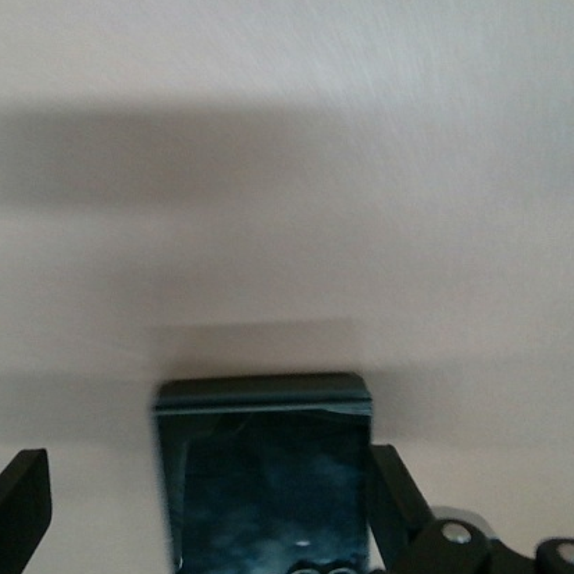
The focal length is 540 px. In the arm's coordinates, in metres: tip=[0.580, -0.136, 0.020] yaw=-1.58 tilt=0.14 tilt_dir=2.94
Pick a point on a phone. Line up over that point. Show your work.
Phone: pixel (263, 453)
Going straight down, the gripper lands at: (211, 435)
Offset right in the image ≈ 0.017 m
Offset up in the image ≈ -0.007 m
Image right, in the arm's axes = (cos(yaw), sin(yaw)) = (cos(-1.58), sin(-1.58)) = (-0.009, -1.000)
Image up, in the arm's axes = (-sin(yaw), cos(yaw)) = (1.000, -0.009)
Move = offset right * image right + offset up * image up = 0.017 * (-0.009, -1.000) + (-0.007) * (1.000, -0.009) = (-0.007, -0.017) m
Target = tip + move = (0.580, -0.136) + (-0.007, -0.017) = (0.573, -0.153) m
Length of the move = sqrt((-0.007)^2 + (-0.017)^2) = 0.018 m
Lined up to begin with (within 0.02 m)? 0.018 < 0.02, so yes
